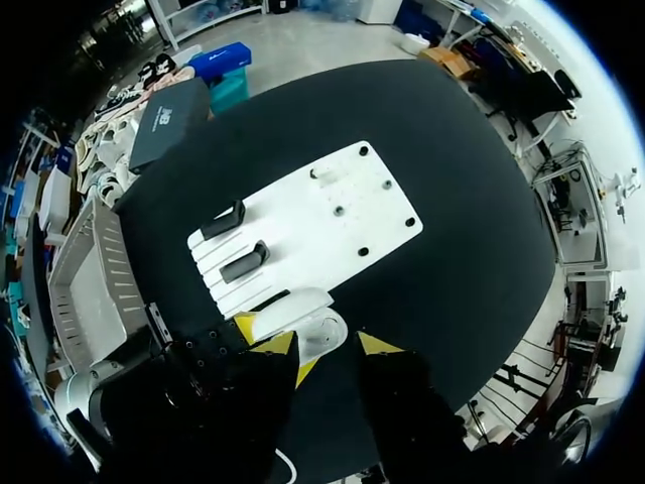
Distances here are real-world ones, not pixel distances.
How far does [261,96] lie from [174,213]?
24.7cm

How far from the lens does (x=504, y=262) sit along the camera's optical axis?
0.994 ft

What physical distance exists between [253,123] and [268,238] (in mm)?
196

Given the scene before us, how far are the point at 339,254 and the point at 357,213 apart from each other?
6.0 cm

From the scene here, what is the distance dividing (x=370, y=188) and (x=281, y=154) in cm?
13.6

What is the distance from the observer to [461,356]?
0.926 ft

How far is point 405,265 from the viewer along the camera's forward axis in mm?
282

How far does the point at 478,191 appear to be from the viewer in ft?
1.00

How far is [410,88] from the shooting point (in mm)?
315

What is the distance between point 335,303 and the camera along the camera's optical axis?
27.0cm

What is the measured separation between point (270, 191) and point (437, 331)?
31.9cm

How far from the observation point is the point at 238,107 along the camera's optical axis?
28.2 cm

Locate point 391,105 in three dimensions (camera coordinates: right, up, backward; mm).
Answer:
(117, 268, -304)

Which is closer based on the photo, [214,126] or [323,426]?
[323,426]

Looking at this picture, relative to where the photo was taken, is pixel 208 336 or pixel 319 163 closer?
pixel 208 336

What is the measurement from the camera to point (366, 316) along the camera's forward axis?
10.73 inches

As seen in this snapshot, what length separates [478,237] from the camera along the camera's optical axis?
29.8 cm

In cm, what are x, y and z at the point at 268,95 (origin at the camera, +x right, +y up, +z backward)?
(-10.2, 27.8, -28.8)

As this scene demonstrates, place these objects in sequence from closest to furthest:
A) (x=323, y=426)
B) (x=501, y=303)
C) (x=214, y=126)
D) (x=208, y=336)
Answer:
1. (x=208, y=336)
2. (x=323, y=426)
3. (x=214, y=126)
4. (x=501, y=303)

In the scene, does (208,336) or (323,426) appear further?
(323,426)

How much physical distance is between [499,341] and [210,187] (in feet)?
1.91

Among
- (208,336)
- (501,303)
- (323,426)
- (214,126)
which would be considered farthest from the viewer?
(501,303)

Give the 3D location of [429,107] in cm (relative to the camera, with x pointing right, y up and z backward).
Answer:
(20.5, 29.1, -31.4)
